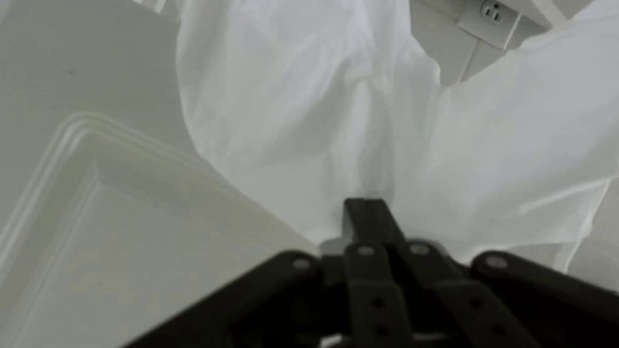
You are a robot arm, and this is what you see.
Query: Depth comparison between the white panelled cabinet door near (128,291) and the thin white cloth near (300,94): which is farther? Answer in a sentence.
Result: Ranking the white panelled cabinet door near (128,291) and the thin white cloth near (300,94) by depth, the farther comes out as the white panelled cabinet door.
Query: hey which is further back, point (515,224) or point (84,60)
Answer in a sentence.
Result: Of point (515,224) and point (84,60), the one with the larger depth is point (84,60).
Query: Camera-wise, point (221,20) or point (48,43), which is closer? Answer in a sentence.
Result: Point (221,20) and point (48,43) differ in depth, and the closer of them is point (221,20).
